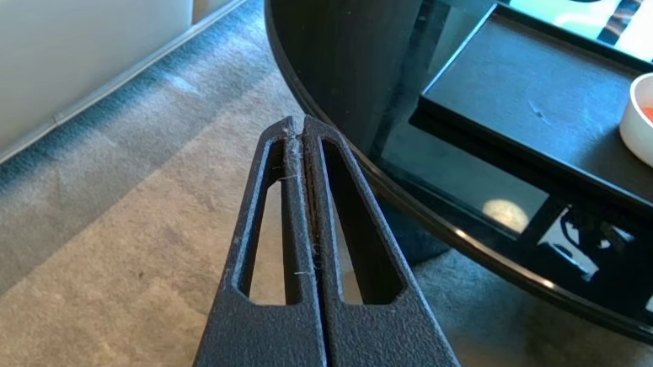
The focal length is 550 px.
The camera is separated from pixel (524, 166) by 57.1cm.
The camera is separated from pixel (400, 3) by 74.5cm.
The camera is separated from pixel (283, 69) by 62.0cm.
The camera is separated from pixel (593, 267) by 50.1cm.
